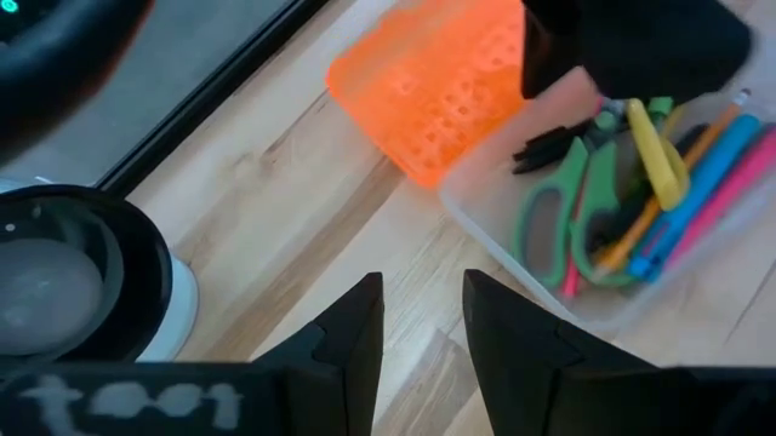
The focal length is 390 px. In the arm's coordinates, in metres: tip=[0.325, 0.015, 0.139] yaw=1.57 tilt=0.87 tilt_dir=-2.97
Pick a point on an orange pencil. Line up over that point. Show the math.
Orange pencil: pixel (615, 258)
Where the gripper would land: (458, 369)
Offset right in the picture ≈ 0.094 m
Offset up in the picture ≈ 0.051 m
Picture right, in the arm's axes = (cos(yaw), sin(yaw)) = (cos(1.57), sin(1.57)) = (0.001, 1.000)
Picture up, in the arm's axes = (-sin(yaw), cos(yaw)) = (-1.000, 0.001)
Move = offset right × picture right + offset up × picture up = 0.094 × (0.001, 1.000) + 0.051 × (-1.000, 0.001) = (-0.051, 0.094) m
Goal = tip + move = (0.325, 0.015) + (-0.051, 0.094) = (0.274, 0.109) m
Distance to move = √((-0.051)² + 0.094²) = 0.107 m
Lined up before moving (within 0.02 m)? 0.107 ≥ 0.02, so no
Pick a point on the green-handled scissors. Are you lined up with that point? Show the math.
Green-handled scissors: pixel (591, 158)
Where the gripper would land: (458, 369)
Offset right in the picture ≈ 0.092 m
Offset up in the picture ≈ 0.112 m
Picture right, in the arm's axes = (cos(yaw), sin(yaw)) = (cos(1.57), sin(1.57)) = (0.001, 1.000)
Picture up, in the arm's axes = (-sin(yaw), cos(yaw)) = (-1.000, 0.001)
Move = offset right × picture right + offset up × picture up = 0.092 × (0.001, 1.000) + 0.112 × (-1.000, 0.001) = (-0.112, 0.092) m
Goal = tip + move = (0.325, 0.015) + (-0.112, 0.092) = (0.213, 0.107) m
Distance to move = √((-0.112)² + 0.092²) = 0.145 m
Lined up (within 0.02 m)? 0.145 ≥ 0.02, so no
